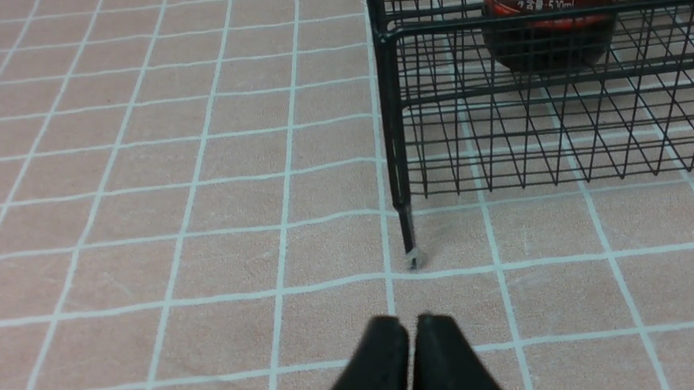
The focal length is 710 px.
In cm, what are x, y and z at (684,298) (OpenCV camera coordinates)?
(14.1, 4.3, 29.0)

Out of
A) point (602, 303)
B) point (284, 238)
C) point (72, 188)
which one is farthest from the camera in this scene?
point (72, 188)

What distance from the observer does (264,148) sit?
398 mm

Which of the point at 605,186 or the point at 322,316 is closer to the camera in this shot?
the point at 322,316

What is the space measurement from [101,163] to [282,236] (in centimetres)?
12.5

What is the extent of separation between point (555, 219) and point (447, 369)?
0.831 ft

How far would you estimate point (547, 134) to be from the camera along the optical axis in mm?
380

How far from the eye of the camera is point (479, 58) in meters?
0.42

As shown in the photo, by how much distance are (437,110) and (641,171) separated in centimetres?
11.7

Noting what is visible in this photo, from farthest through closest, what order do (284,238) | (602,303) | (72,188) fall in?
(72,188)
(284,238)
(602,303)

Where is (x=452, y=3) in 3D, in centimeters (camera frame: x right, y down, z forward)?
(7.3, -13.3, 49.1)

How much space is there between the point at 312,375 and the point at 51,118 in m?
0.26

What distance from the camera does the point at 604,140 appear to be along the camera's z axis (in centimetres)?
37.1

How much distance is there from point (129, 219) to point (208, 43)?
17.4cm

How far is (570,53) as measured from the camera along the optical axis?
1.059 feet

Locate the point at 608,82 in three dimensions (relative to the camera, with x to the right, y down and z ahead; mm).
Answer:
(154, -67, 412)

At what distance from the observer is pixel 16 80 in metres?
0.48

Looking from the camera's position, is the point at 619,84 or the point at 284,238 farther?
the point at 619,84

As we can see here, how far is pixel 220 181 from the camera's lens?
1.249ft

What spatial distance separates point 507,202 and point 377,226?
0.214 ft

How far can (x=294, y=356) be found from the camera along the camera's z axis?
0.29 meters

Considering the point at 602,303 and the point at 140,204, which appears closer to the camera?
the point at 602,303

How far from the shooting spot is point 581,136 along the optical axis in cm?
37.5
